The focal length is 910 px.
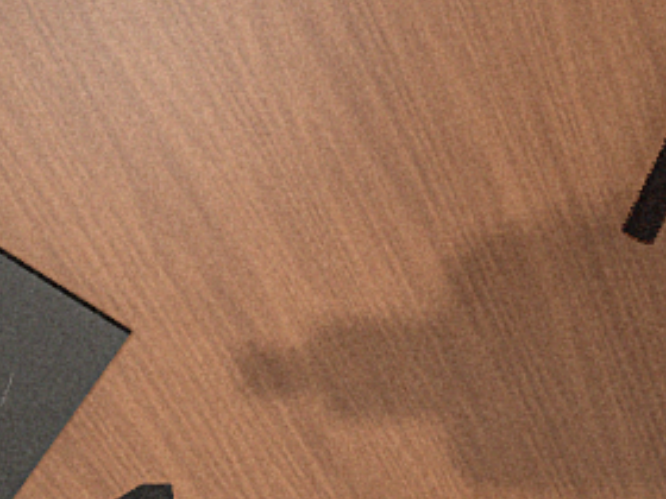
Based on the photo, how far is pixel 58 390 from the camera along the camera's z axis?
0.713ft

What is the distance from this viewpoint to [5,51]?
0.19m

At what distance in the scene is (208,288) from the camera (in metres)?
0.21

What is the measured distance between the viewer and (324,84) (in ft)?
0.62

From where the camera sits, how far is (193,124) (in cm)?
19.6

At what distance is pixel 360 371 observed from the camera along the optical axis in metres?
0.21

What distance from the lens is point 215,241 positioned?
0.20 meters

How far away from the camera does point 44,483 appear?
230 millimetres

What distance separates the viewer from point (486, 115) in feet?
0.62
